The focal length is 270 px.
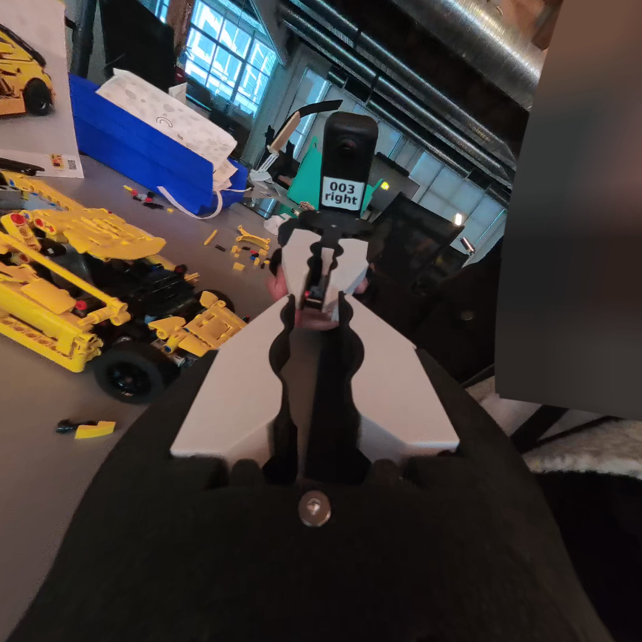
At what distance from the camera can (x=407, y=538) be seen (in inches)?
1.81

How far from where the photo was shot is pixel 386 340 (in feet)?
0.326

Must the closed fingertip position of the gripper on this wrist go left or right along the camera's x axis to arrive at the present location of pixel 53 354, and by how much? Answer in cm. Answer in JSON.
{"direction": "left", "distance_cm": 16.8}

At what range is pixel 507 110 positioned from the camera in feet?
13.934

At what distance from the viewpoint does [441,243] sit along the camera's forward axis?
1.215 metres

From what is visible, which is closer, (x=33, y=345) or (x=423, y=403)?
(x=423, y=403)

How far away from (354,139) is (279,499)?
0.827ft

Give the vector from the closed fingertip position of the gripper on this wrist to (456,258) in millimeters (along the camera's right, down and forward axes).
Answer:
(1789, -813, 3402)

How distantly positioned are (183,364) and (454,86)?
6.028m

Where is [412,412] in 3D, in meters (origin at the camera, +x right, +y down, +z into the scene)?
(0.025, 0.025, 0.072)

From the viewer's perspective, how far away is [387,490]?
0.052m

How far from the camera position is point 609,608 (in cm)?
14.8

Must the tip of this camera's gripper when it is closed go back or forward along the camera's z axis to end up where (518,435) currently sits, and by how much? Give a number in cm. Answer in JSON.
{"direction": "forward", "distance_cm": 8.8}

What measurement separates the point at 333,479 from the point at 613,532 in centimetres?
16.9

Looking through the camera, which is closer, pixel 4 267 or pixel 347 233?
pixel 4 267

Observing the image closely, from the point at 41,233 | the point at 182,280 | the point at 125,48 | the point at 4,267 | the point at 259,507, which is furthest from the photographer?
the point at 125,48

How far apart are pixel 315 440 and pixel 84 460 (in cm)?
14.5

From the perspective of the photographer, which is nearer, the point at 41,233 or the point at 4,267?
the point at 4,267

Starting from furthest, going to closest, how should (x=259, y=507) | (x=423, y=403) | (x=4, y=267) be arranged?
(x=4, y=267), (x=423, y=403), (x=259, y=507)

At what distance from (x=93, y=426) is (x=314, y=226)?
208 mm

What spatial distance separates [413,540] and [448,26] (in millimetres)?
4131

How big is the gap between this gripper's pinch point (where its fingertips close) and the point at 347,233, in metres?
0.109

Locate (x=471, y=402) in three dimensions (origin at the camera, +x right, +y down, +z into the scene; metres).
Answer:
(0.042, 0.023, 0.075)

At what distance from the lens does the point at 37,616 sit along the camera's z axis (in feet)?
0.134

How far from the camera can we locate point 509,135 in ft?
14.935

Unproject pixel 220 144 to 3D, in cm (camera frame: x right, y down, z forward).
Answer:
(-22.3, -39.0, 59.7)

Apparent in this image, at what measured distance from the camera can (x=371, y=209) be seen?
4.505 m
